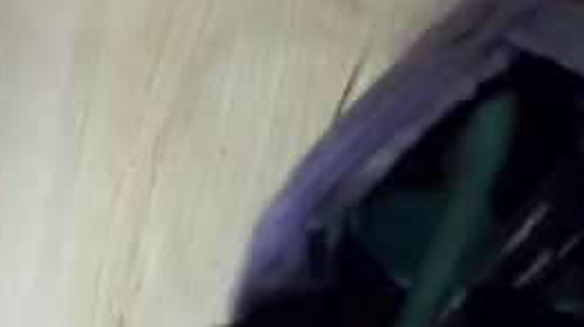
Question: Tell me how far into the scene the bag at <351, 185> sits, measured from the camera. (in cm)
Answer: about 18.9 cm

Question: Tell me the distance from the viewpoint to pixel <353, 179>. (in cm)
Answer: about 18.9 cm

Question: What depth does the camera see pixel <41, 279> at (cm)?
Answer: about 39.7 cm

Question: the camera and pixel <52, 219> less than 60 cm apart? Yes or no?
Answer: yes

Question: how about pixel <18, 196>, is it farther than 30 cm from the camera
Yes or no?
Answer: yes

